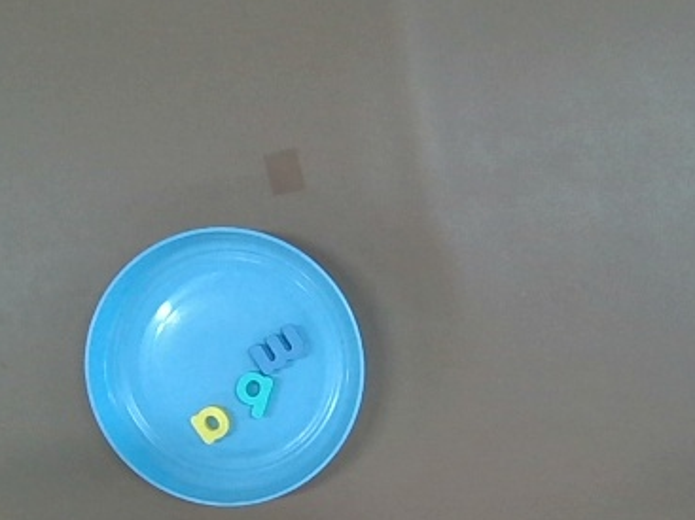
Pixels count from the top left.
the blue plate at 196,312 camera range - 0.532 meters
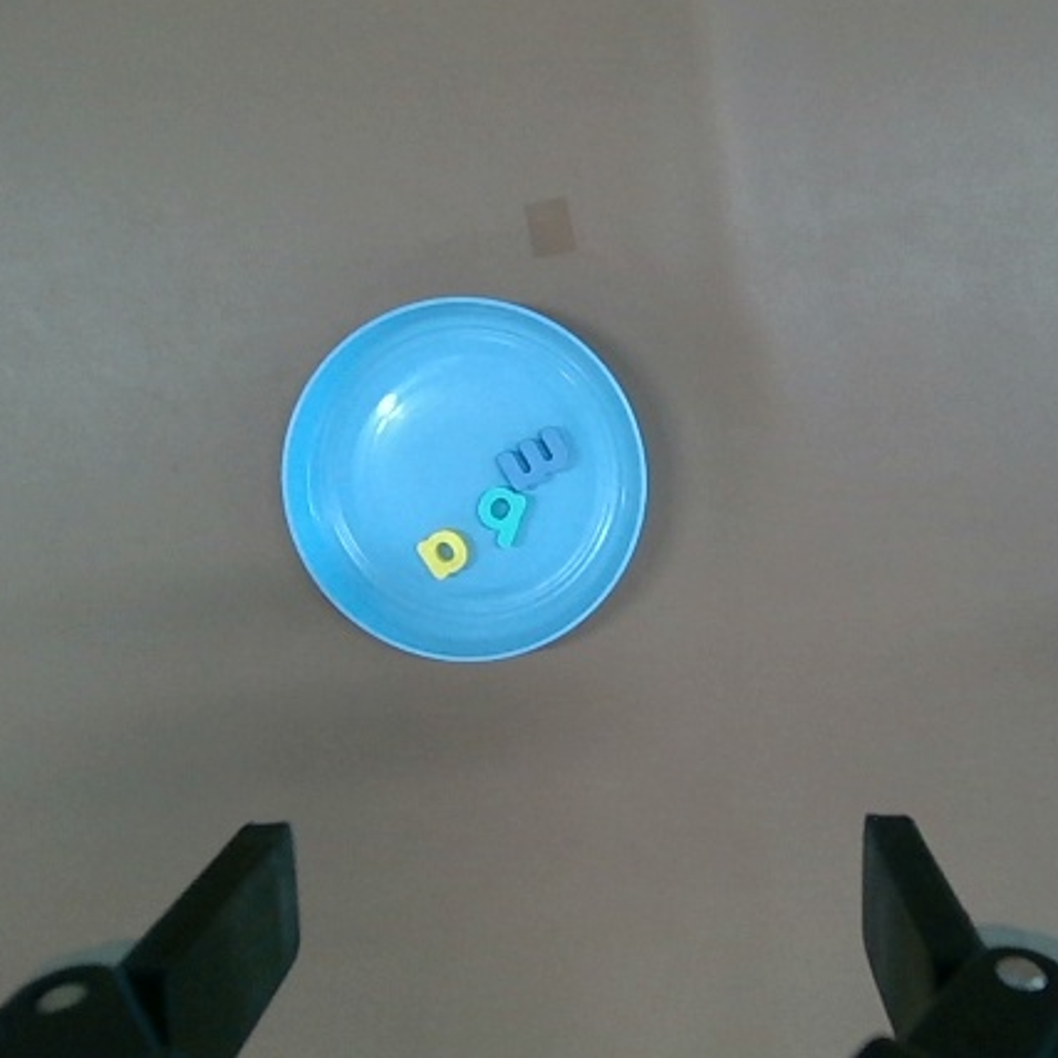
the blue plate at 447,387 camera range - 0.533 meters
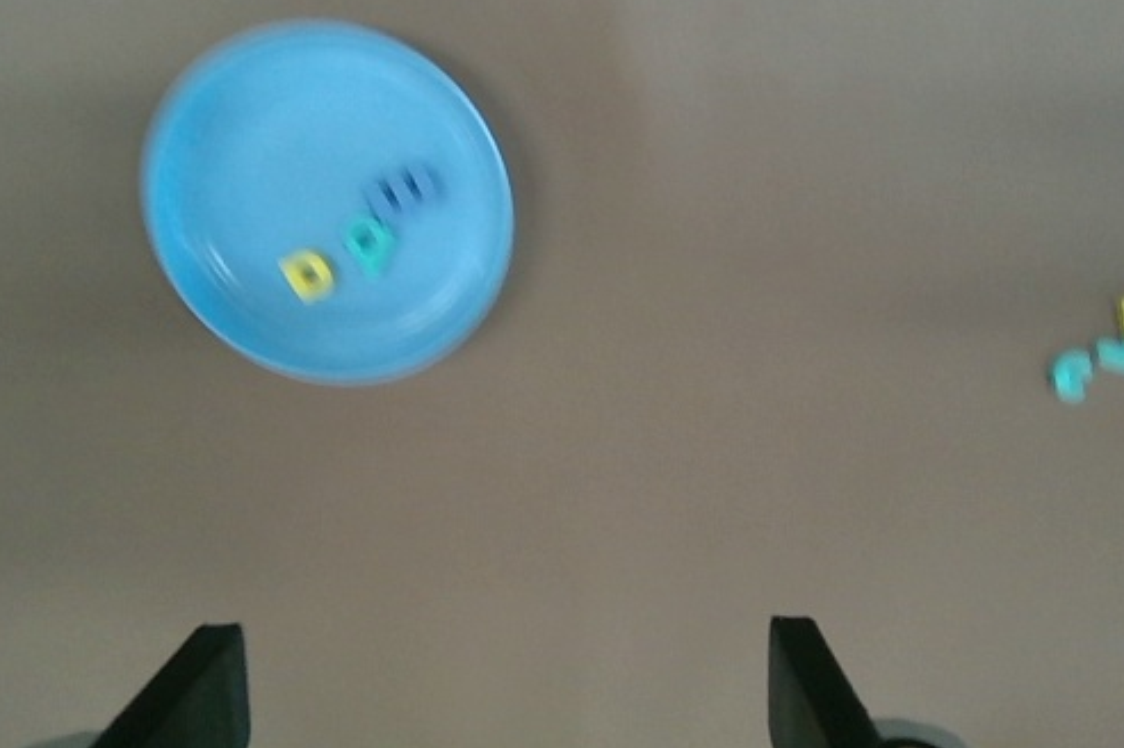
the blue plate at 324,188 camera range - 0.498 meters
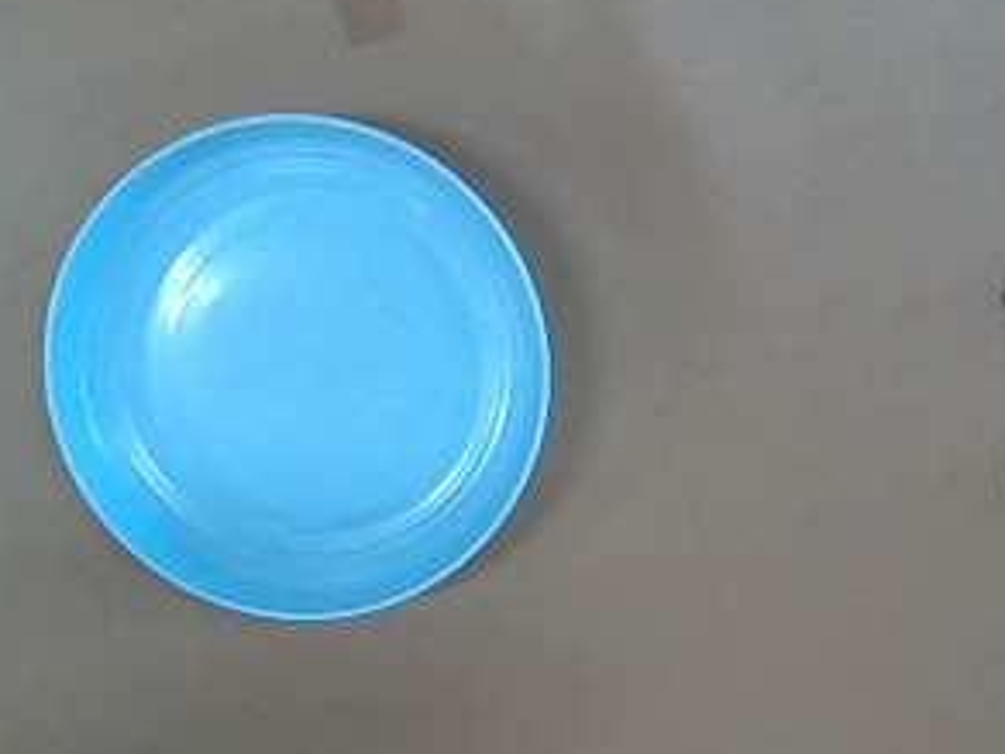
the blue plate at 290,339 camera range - 0.535 meters
